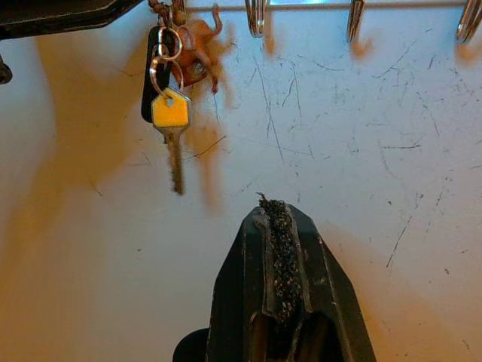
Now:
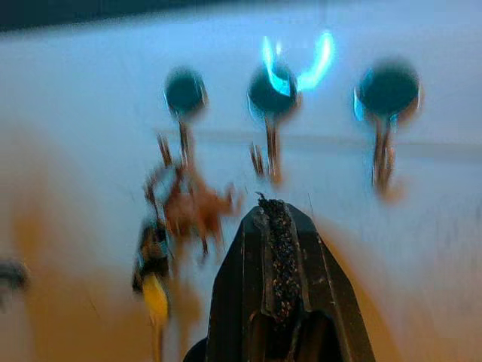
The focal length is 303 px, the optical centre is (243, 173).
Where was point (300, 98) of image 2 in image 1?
out of view
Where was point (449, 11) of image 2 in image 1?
out of view
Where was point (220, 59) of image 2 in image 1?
out of view
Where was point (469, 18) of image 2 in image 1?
out of view
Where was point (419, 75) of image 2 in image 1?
out of view
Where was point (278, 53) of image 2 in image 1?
out of view
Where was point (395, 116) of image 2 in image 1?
out of view
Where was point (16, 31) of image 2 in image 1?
out of view
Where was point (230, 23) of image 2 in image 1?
out of view
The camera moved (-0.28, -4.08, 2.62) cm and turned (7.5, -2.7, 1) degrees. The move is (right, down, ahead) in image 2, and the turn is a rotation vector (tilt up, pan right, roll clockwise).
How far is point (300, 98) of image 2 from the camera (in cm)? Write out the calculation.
In image 1: out of view, so can't triangulate
Estimated depth ≈ 11.5 cm
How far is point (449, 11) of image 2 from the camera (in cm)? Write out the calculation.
In image 1: out of view, so can't triangulate
Estimated depth ≈ 9.6 cm
